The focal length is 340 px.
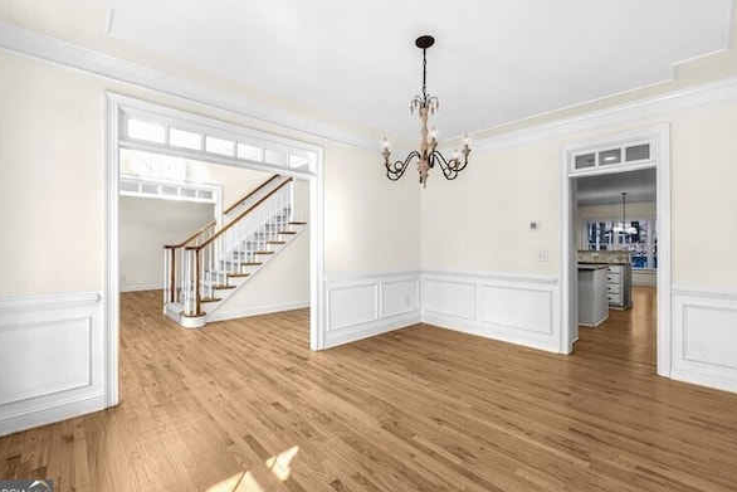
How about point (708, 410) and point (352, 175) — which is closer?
point (708, 410)

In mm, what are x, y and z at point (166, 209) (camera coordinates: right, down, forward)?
(-5832, -1074, 9967)

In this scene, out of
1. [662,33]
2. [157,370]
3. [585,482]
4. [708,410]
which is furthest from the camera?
[157,370]

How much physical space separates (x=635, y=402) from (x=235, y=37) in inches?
172

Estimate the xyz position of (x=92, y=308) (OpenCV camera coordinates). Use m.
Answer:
(-2.22, 0.50, 2.81)

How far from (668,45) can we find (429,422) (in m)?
3.40

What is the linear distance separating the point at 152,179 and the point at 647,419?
28.3 feet

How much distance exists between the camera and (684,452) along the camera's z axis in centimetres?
222

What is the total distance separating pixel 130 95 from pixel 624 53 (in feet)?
13.4

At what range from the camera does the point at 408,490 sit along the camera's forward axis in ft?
6.34

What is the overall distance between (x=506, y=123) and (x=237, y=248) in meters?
5.33

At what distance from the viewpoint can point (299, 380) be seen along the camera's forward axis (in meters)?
3.45

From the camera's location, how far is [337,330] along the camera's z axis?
4604mm

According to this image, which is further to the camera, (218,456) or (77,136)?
(77,136)

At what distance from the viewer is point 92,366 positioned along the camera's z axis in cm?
281

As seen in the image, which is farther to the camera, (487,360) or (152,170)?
(152,170)

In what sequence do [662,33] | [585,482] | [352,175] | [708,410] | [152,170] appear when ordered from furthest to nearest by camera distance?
[152,170] → [352,175] → [708,410] → [662,33] → [585,482]

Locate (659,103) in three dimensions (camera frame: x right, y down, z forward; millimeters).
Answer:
(3024, -1478, 3396)

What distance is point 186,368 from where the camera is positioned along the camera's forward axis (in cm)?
381

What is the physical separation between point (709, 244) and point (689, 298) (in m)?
0.56

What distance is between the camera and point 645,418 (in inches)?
104

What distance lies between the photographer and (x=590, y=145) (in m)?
3.89

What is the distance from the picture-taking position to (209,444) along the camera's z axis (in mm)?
2391
